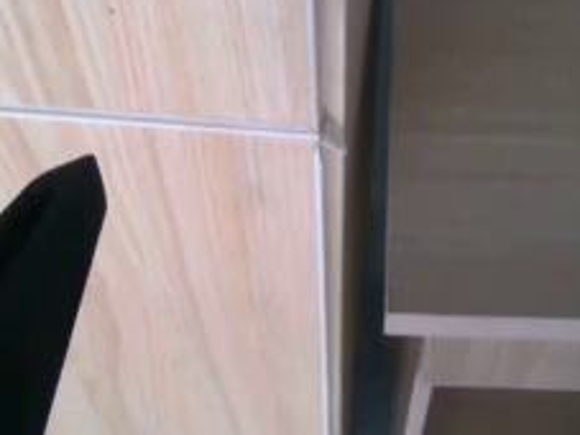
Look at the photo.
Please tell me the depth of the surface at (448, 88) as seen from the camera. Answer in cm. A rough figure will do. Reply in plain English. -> 58 cm, roughly.
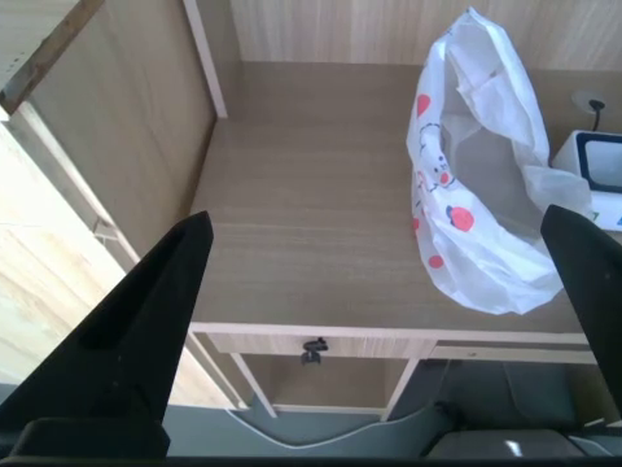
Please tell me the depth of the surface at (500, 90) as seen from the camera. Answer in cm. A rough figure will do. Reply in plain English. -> 53 cm, roughly.
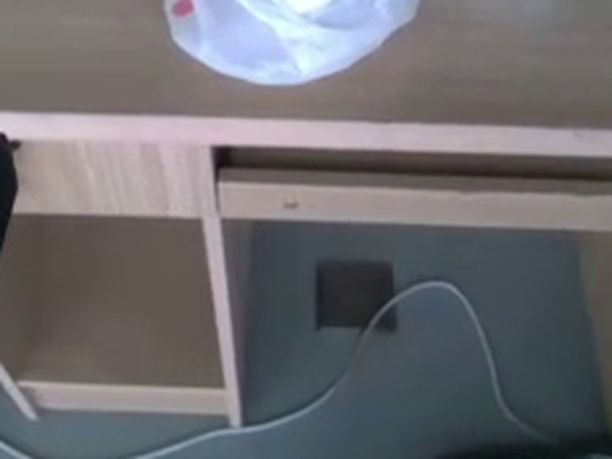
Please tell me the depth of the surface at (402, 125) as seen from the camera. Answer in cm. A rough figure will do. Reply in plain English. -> 56 cm, roughly.
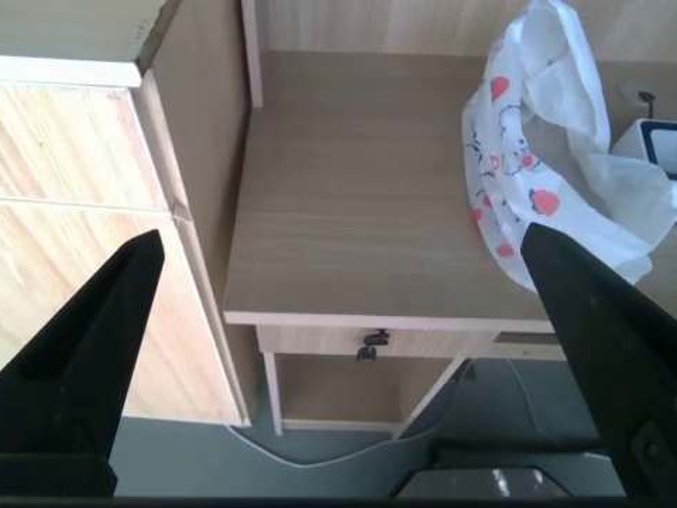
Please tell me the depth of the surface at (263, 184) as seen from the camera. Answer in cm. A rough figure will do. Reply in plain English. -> 59 cm, roughly.
